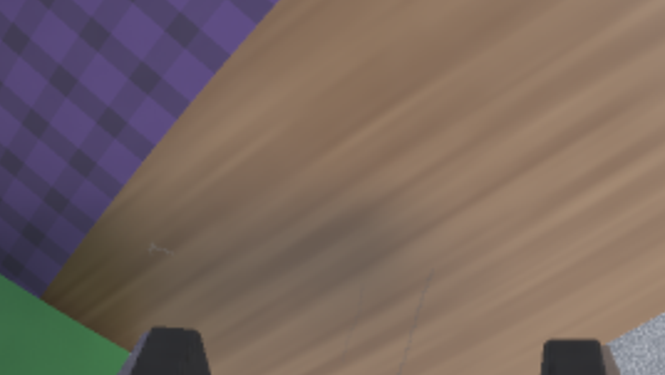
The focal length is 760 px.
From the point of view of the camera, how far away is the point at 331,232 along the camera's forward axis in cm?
12.7

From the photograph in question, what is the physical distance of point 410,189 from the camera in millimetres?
120

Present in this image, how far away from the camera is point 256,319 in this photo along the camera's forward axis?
13.9 centimetres

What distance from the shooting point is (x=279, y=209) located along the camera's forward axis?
126 mm

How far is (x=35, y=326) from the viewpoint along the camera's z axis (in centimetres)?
13.9

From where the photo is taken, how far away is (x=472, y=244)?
0.124 meters

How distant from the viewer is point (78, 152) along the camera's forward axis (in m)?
0.125

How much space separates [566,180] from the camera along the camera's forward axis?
11.5 centimetres
